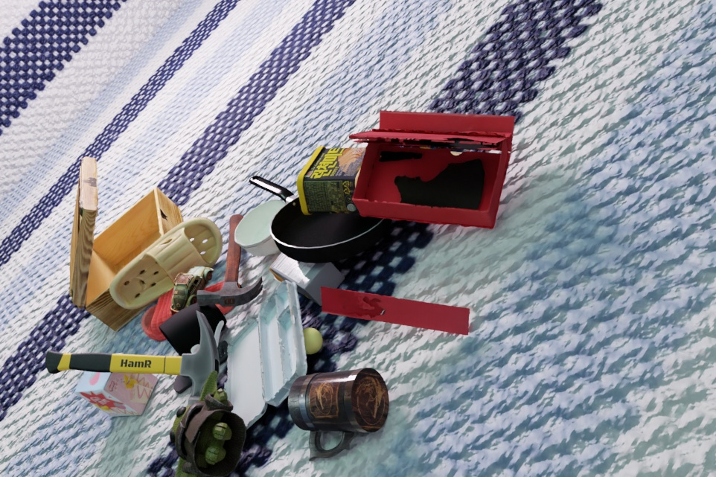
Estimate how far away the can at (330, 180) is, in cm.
112.0
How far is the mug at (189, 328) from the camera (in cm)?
119.1
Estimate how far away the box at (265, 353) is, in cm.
105.3
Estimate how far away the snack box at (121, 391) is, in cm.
123.0
